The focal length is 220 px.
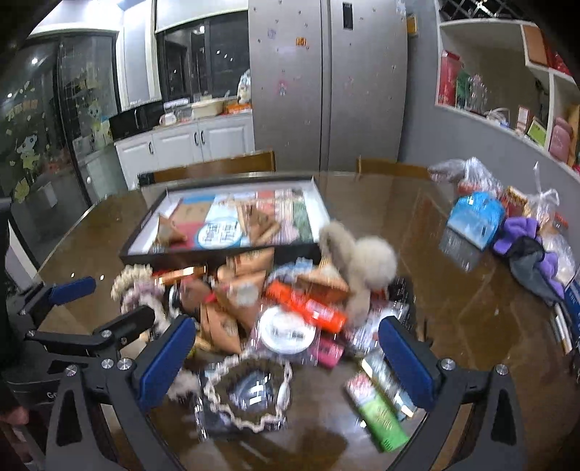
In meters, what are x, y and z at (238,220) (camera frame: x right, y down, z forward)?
(-0.079, -0.050, 0.363)

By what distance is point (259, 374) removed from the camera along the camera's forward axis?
179 mm

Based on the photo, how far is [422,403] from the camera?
0.055 meters

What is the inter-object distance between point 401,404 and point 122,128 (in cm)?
226.7

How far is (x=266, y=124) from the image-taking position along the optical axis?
1115 mm

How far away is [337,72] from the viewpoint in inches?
35.19

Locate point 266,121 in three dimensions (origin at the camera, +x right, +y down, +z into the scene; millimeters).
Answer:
(-110, -724, 1107)

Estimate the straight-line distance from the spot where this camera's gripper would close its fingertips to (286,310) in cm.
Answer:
8.0

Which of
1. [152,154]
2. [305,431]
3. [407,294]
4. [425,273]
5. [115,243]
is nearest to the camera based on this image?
[305,431]

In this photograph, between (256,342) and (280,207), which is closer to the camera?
(256,342)

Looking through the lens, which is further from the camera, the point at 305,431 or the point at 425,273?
the point at 425,273

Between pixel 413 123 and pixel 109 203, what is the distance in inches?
59.29

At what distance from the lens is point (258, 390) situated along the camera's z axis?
0.552 feet

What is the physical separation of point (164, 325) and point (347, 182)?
46.7 cm

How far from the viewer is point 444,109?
71.9cm

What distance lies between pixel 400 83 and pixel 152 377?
1.485 meters

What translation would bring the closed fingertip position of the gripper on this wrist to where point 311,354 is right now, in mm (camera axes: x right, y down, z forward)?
(21, 53, 47)

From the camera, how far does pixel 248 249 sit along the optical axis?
10.19 inches

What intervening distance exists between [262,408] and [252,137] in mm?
1706

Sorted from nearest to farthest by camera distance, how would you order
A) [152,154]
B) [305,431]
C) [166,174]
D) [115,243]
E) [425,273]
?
[305,431] → [425,273] → [115,243] → [166,174] → [152,154]

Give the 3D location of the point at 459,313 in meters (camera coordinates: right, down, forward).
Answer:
(0.228, 0.083, 0.218)

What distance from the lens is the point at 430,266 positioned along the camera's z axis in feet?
0.934

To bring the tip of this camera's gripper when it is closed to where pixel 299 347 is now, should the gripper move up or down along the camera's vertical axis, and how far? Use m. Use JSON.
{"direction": "down", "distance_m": 0.047}

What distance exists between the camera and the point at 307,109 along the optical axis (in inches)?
41.60

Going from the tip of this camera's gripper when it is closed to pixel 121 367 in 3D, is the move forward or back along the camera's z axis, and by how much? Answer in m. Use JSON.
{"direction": "back", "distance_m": 0.071}

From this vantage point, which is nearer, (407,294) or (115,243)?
(407,294)

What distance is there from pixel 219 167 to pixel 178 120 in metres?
1.413
